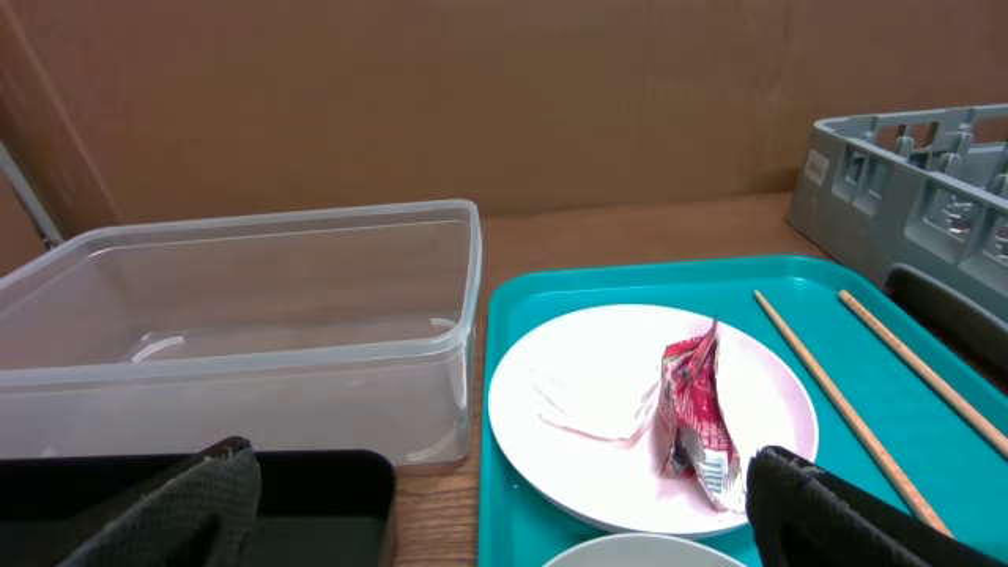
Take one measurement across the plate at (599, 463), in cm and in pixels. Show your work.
Actual span ≈ 18.0 cm
Edge pixels: (489, 407), (817, 431)
Apparent span = √((817 − 489)² + (431 − 407)²) = 329 px
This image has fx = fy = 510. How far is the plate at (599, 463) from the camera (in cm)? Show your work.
Depth = focal length × actual span ÷ apparent span = 510 × 18.0 ÷ 329 = 27.9 cm
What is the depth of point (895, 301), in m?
0.396
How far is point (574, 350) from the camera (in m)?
0.357
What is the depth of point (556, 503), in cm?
24.8
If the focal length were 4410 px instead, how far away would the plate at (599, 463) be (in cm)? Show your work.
Depth = focal length × actual span ÷ apparent span = 4410 × 18.0 ÷ 329 = 241.3 cm
